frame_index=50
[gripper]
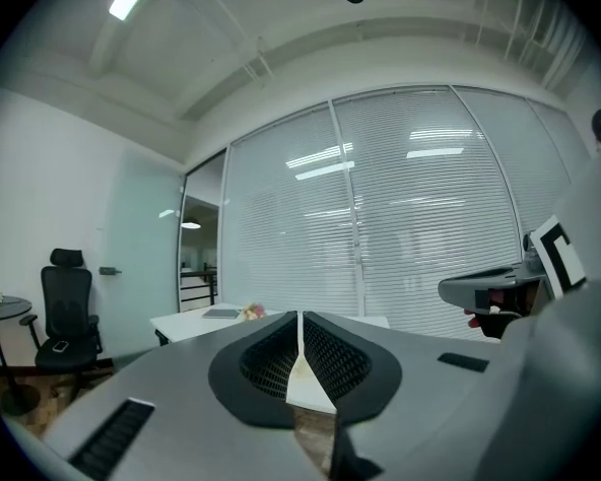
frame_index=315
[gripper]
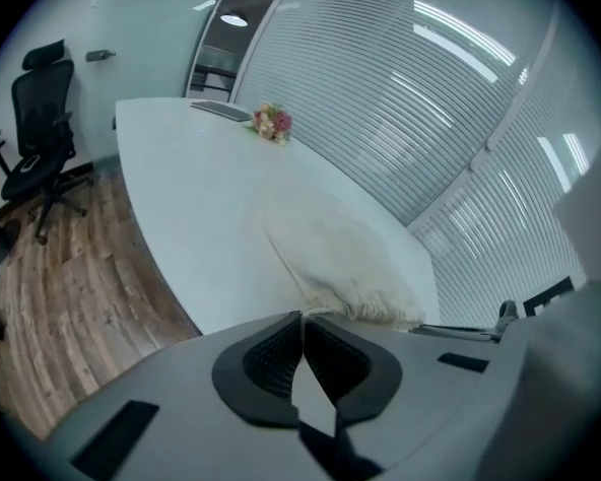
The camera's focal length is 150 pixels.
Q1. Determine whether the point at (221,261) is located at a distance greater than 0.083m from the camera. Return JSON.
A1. {"answer": true}

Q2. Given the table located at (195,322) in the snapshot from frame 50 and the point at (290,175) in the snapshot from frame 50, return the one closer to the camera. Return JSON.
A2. {"answer": "table located at (195,322) in the snapshot from frame 50"}

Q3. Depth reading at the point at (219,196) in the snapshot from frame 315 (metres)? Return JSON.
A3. {"answer_m": 0.19}

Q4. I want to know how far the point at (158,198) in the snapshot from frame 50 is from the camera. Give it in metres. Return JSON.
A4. {"answer_m": 1.48}

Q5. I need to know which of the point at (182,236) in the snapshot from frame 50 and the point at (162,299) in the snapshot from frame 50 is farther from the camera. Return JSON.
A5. {"answer": "point at (182,236) in the snapshot from frame 50"}

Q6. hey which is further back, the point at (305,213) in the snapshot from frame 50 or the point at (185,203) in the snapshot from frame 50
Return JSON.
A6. {"answer": "point at (185,203) in the snapshot from frame 50"}

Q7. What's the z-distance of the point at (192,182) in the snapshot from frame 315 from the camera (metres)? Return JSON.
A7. {"answer_m": 0.18}

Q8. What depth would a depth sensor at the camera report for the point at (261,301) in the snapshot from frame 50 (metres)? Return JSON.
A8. {"answer_m": 1.05}

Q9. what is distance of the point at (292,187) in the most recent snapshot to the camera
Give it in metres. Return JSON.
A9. {"answer_m": 0.29}

